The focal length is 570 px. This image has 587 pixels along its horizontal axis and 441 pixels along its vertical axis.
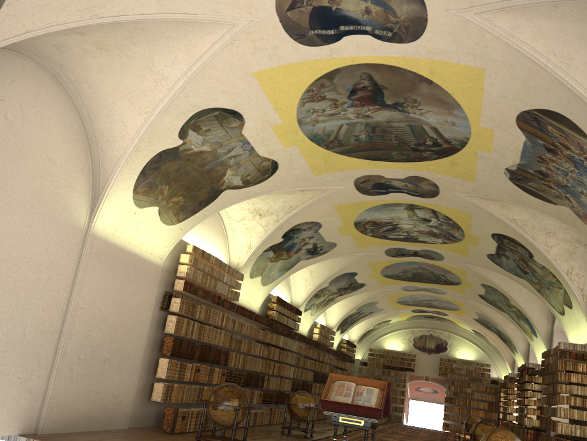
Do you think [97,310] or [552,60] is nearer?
[552,60]

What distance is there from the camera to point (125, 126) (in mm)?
11423

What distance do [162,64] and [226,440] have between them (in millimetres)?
7929

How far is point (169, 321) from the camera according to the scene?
48.3 feet

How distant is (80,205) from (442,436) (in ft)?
85.0

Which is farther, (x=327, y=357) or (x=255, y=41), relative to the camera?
(x=327, y=357)

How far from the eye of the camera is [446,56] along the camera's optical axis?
971 centimetres

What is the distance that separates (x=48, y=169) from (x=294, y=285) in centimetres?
1657

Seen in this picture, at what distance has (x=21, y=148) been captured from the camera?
10027 millimetres

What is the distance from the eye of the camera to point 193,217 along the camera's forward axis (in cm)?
1492

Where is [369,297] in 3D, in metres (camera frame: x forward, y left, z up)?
(32.08, -4.33, -4.35)

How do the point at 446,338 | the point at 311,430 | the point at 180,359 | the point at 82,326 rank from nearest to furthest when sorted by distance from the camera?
the point at 82,326 → the point at 180,359 → the point at 311,430 → the point at 446,338

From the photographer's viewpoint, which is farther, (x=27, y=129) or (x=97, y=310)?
(x=97, y=310)

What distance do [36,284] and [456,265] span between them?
17584 mm

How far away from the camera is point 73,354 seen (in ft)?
38.1

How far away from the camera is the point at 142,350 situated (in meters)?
14.1

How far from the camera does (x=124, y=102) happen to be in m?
11.1

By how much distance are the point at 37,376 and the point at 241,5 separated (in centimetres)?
775

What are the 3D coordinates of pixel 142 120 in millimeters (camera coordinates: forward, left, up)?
(11273, 3004, 1994)

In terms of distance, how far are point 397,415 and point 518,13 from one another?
35231 mm

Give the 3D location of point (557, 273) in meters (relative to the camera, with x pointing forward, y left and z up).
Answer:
(16.34, -7.62, -1.53)

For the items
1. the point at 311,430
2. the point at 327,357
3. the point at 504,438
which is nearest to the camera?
the point at 504,438

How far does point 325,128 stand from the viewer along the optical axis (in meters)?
13.2
